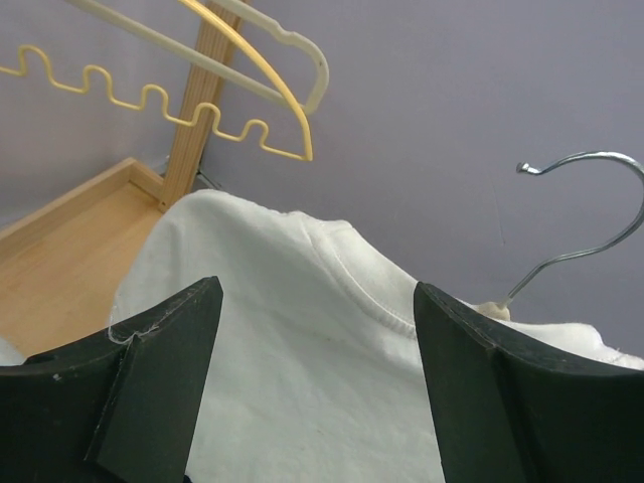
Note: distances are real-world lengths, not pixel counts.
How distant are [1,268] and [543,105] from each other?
78.8 centimetres

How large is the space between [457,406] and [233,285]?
142mm

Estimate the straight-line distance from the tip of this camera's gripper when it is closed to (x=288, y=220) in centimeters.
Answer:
5.1

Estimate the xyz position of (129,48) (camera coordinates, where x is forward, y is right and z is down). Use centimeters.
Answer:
(59.5, -29.4, -29.7)

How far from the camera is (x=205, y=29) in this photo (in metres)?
0.486

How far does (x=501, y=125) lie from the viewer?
526 mm

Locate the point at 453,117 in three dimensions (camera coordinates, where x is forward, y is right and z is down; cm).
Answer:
(55.7, 18.6, -17.9)

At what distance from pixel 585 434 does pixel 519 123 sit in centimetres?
54.1

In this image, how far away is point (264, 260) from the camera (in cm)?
19.9

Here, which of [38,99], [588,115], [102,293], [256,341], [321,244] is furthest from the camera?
[102,293]

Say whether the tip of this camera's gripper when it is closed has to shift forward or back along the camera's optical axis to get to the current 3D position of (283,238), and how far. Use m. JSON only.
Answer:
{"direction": "forward", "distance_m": 0.038}

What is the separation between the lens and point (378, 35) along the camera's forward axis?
565mm

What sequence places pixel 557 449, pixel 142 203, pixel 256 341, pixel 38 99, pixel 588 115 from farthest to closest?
pixel 142 203 → pixel 38 99 → pixel 588 115 → pixel 256 341 → pixel 557 449

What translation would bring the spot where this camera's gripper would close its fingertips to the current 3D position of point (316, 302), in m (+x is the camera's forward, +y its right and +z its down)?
(0.050, -0.001, 0.013)

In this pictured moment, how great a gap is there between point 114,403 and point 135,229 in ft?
2.302

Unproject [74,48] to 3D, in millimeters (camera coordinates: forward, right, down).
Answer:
(532, -338, -266)

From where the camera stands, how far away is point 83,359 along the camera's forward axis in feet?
0.238

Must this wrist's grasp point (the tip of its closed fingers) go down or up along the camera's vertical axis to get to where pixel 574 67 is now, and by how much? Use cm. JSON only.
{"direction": "up", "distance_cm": 22.3}

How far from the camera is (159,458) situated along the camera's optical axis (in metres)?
0.094

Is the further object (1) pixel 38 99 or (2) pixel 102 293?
(2) pixel 102 293

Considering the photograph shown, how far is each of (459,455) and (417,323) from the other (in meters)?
0.050

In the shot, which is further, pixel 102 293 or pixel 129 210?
pixel 129 210

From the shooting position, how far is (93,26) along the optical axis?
0.529 m

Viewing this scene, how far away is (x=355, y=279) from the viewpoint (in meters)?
0.184

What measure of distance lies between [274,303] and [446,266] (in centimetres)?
51.6

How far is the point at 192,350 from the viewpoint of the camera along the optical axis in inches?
4.62

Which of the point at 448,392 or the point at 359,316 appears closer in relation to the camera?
the point at 448,392
